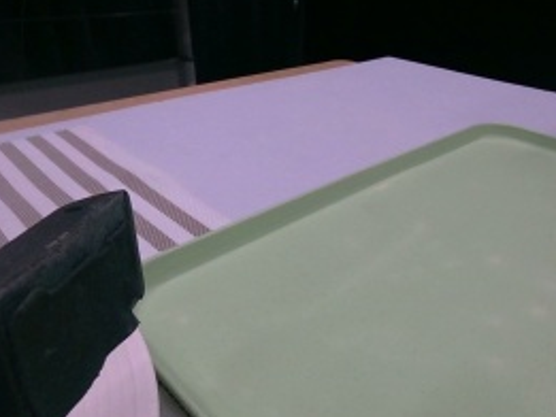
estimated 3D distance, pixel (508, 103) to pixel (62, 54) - 1373 mm
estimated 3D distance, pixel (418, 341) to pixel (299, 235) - 101 mm
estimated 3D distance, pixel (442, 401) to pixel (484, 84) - 563 mm
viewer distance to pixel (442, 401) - 168 mm
